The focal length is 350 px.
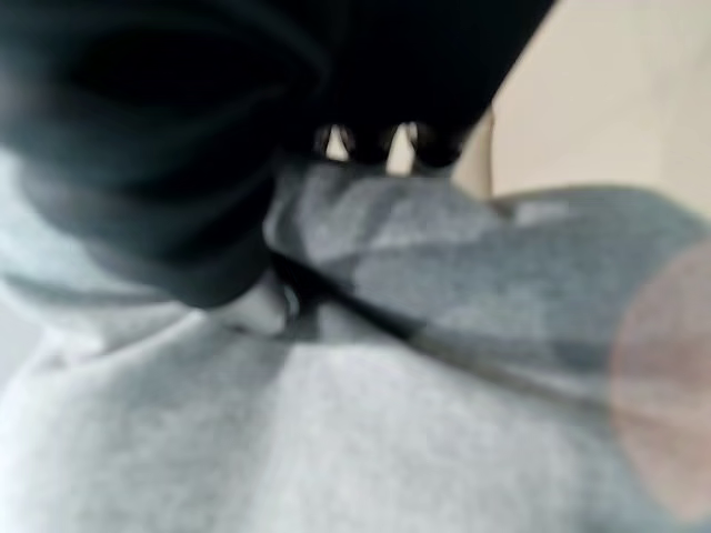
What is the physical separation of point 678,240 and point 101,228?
0.12 metres

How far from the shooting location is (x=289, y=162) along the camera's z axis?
0.311 feet

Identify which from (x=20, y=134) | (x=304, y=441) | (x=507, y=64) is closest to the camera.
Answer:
(x=20, y=134)

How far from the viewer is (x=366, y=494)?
0.08m

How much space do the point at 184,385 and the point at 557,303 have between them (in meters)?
0.10

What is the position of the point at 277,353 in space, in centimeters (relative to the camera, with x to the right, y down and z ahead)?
(-1.9, 2.2, 11.0)

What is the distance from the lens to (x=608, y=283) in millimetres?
86

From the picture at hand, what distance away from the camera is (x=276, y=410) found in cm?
10.2

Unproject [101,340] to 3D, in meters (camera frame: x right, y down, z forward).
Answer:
(-0.069, 0.017, 0.103)

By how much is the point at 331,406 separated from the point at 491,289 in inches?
2.09

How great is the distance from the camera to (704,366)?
8.1 cm

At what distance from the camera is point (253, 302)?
9.1 centimetres

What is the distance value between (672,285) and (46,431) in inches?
6.33

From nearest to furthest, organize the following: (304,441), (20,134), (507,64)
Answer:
(20,134), (507,64), (304,441)

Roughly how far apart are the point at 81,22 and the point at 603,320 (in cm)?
11.2

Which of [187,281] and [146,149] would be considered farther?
[187,281]

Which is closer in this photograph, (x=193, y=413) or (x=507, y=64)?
(x=507, y=64)

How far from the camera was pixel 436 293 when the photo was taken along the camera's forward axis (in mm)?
93

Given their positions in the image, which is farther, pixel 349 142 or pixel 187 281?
pixel 349 142

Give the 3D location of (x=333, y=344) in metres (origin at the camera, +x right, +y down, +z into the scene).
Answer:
(-0.001, 0.019, 0.106)

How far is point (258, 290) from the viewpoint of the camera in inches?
3.48

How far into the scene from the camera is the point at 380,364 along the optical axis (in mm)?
99

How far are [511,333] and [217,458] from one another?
8.4 cm
